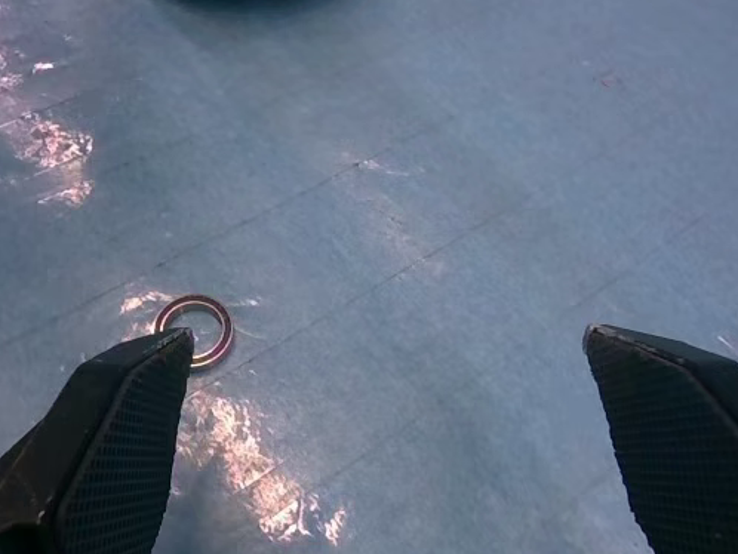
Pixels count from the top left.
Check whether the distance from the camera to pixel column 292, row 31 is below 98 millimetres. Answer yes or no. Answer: no
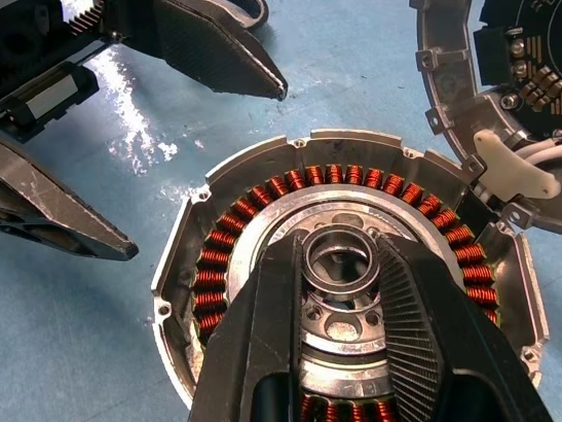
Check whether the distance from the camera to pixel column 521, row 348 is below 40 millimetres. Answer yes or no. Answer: no
